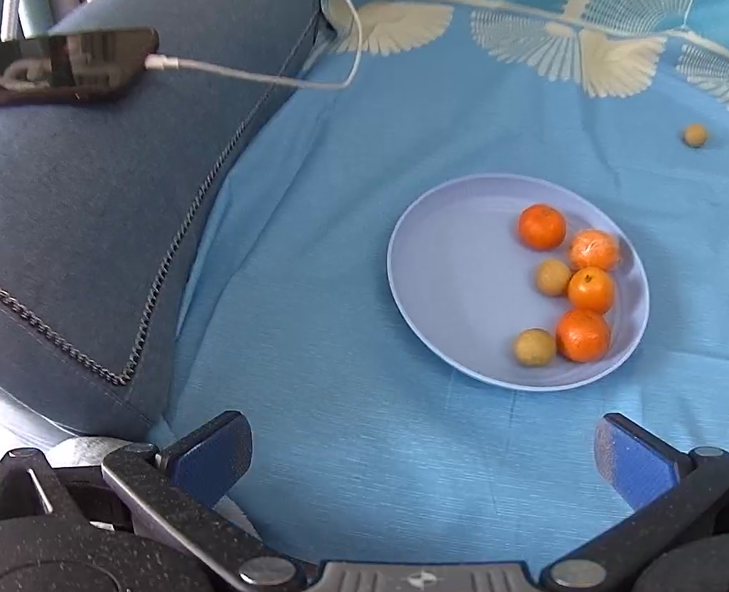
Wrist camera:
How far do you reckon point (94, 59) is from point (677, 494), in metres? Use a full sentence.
The straight-line distance between point (94, 59) and point (677, 494) is 0.385 metres.
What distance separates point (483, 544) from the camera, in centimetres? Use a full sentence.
Point (483, 544) lies at roughly 28.8 centimetres from the camera.
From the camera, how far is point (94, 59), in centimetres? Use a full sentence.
The estimated depth of point (94, 59) from the camera is 30.3 centimetres.
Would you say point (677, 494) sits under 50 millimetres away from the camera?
no
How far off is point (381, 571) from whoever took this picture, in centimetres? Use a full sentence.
Point (381, 571) lies at roughly 6.1 centimetres from the camera.
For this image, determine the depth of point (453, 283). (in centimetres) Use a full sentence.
The range from the camera to point (453, 283) is 38.7 centimetres.
